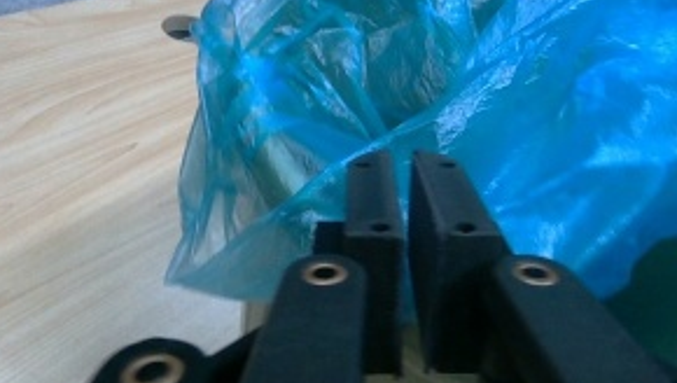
Tell me the distance between the camera and the spot at pixel 486,99. A rough figure will do. -> 13 cm.
Report the depth value at the spot at pixel 24,337. A rough figure will do. -> 27 cm.
Camera distance of the spot at pixel 52,314? A rough figure will do. -> 28 cm.
How far is the spot at pixel 164,124 from me, looking through this camera? A rough figure will do. -> 40 cm.
Depth check: is the spot at pixel 103,304 in front of the spot at pixel 468,276 from the camera's point of view? Answer yes or no. -> No.
